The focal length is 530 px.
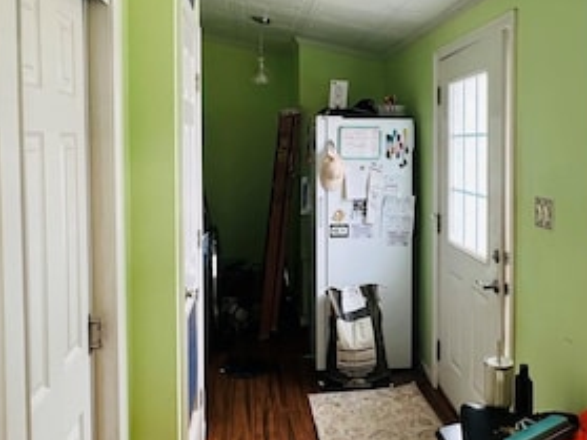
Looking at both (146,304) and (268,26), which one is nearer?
(146,304)

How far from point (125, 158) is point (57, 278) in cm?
52

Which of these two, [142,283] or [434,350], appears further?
[434,350]

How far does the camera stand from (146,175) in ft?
5.81

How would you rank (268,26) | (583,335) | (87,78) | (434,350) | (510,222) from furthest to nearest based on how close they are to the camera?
(268,26) > (434,350) > (510,222) > (583,335) > (87,78)

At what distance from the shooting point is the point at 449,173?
3015 millimetres

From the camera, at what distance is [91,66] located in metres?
1.50

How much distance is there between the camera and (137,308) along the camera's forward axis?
1.81 m

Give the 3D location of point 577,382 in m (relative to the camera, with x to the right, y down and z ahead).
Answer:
(0.99, 0.55, 1.84)

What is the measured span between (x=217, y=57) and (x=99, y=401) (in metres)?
3.72

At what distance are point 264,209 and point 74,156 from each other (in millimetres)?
3601

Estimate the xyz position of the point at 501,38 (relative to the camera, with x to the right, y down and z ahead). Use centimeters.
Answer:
(93, -81, 222)

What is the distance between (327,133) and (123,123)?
1.88 metres

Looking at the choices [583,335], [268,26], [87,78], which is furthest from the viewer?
[268,26]

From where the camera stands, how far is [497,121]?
2.29m

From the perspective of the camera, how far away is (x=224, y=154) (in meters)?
4.87

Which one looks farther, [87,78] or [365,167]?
[365,167]

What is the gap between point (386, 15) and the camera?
3.06 metres

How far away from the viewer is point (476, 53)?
2490mm

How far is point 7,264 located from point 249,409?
2436 mm

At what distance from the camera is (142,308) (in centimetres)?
182

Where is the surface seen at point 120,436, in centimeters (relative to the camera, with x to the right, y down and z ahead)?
(-49, 61, 168)

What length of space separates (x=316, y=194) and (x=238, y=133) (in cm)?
168
